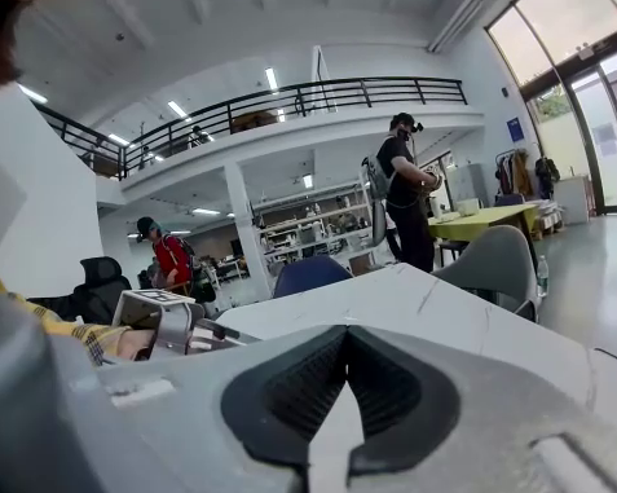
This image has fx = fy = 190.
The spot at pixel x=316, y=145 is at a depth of 2.99 m.
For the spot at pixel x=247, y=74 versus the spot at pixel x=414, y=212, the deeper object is the spot at pixel x=247, y=74.
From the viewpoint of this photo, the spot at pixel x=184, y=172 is 2.93 m away.
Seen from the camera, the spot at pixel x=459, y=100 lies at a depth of 2.81 m.
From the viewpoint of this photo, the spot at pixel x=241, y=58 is 3.49 m away.
